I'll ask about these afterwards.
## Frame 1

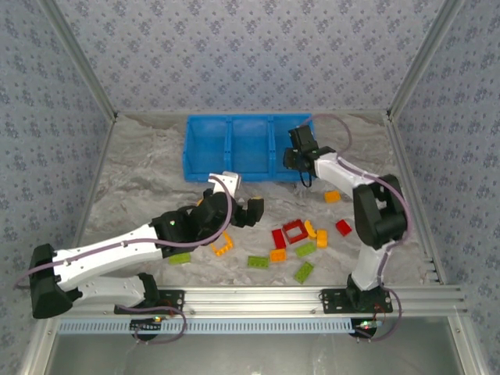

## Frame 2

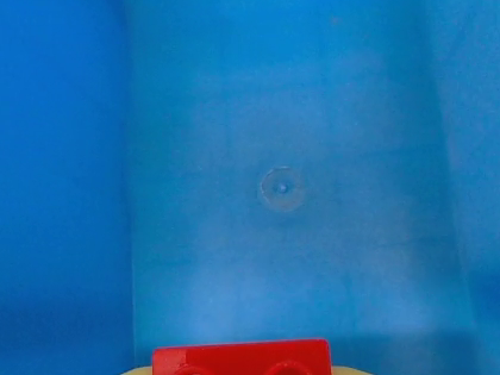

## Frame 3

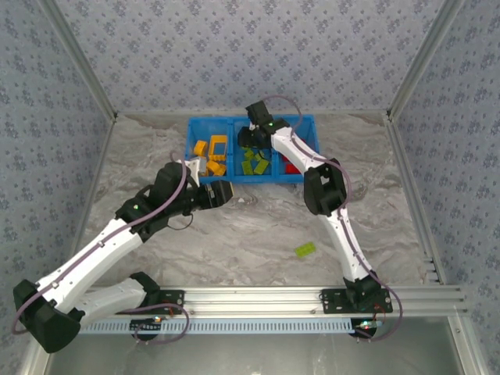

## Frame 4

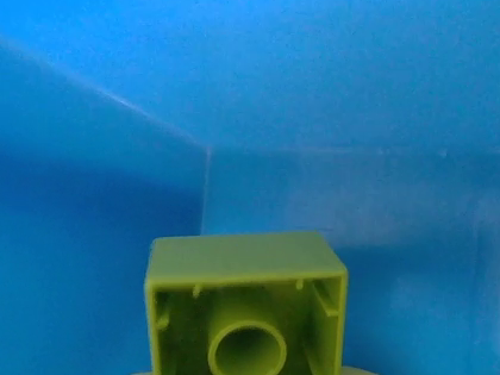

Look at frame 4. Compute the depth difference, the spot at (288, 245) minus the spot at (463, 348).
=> -3.7 centimetres
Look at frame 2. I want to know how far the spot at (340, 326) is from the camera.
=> 16.4 centimetres
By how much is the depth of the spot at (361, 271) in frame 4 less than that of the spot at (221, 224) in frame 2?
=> 4.4 centimetres
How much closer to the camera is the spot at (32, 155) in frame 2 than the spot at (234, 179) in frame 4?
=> 2.7 centimetres
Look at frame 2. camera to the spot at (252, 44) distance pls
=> 19.6 centimetres
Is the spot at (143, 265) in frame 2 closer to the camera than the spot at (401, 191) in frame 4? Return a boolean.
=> false
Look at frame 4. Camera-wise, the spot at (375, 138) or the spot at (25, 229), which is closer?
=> the spot at (25, 229)
